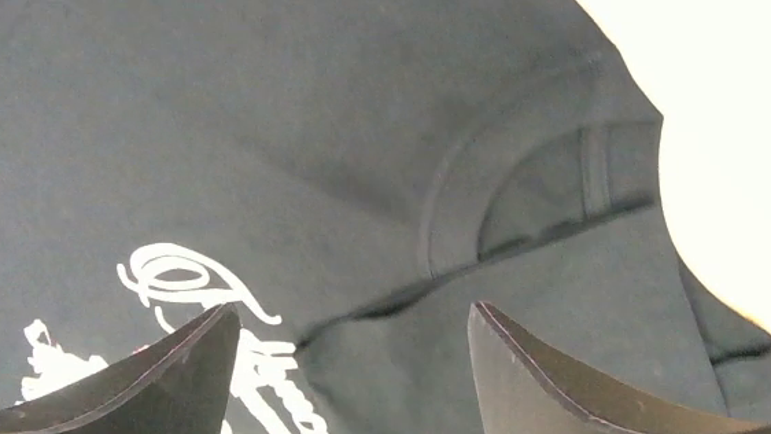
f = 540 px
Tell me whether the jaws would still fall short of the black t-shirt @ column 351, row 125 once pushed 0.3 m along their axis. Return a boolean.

False

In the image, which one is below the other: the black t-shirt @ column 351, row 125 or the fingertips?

The fingertips

